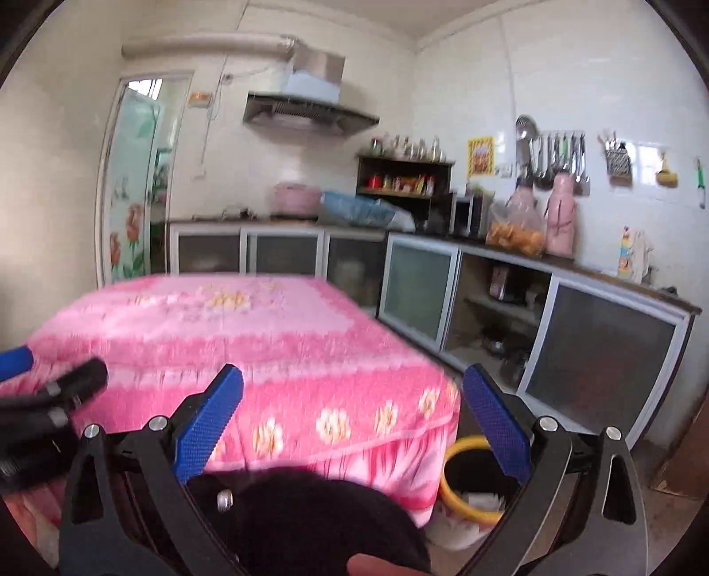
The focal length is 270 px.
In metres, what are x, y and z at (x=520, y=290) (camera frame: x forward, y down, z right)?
(1.280, 0.015, 0.898)

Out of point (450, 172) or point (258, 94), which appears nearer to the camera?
point (258, 94)

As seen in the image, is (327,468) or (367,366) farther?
(367,366)

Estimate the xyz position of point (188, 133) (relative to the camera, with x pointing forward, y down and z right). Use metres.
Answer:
(1.490, -1.142, -1.223)

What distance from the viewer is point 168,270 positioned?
4.149 feet

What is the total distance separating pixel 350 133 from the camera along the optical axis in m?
1.975

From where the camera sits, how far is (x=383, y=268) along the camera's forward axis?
6.195 ft

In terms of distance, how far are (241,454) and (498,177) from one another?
1.960 metres

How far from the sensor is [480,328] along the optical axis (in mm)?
1514

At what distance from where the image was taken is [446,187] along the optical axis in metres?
1.995

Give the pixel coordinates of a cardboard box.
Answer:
(683,461)

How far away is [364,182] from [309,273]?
1.058 meters

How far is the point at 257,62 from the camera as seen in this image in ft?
4.994

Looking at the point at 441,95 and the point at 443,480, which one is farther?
the point at 441,95

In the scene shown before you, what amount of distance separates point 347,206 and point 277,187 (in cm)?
52.5

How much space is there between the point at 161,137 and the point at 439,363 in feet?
9.978

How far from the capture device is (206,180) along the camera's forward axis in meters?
1.673

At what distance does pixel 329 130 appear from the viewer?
193.3 cm

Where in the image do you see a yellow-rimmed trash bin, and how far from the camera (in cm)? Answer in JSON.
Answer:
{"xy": [474, 483], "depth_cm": 58.2}
